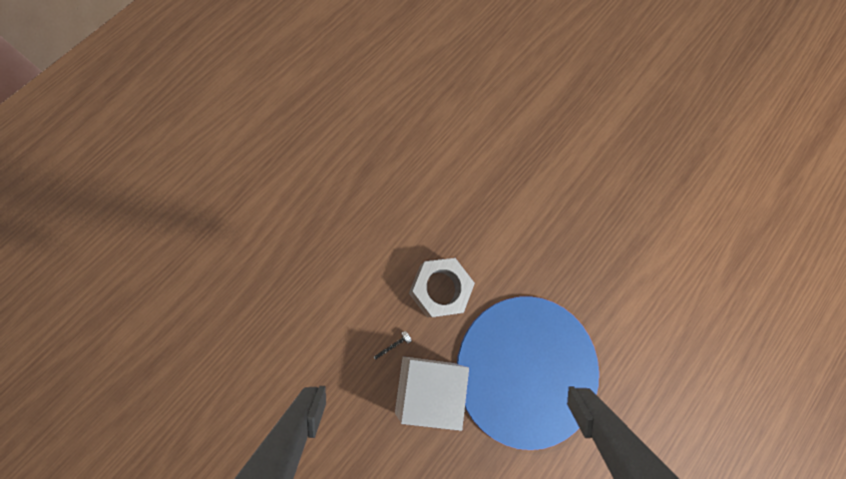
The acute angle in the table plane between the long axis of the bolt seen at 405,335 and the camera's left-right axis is 32 degrees.
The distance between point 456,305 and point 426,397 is 0.055 m.
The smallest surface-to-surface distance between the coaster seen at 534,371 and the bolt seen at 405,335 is 0.030 m.
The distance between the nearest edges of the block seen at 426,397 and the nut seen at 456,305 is 0.025 m.
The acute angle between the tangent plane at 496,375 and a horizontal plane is 0 degrees.
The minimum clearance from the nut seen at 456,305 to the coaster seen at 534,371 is 0.011 m.
